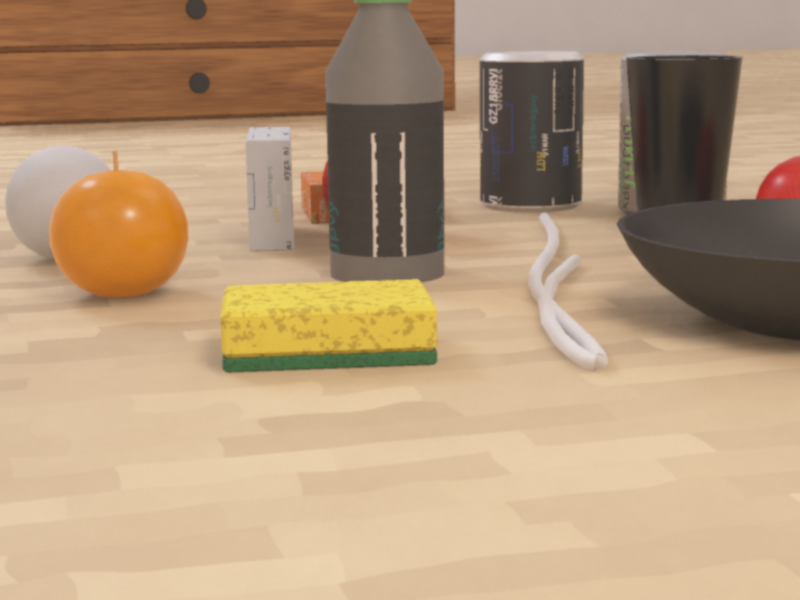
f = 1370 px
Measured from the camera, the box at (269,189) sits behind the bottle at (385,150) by 4 in.
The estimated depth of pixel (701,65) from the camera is 30 in.
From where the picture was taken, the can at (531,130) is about 37 in away.
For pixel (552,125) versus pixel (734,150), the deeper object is pixel (734,150).
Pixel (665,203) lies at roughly 31 in from the camera.
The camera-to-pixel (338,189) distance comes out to 28 in.
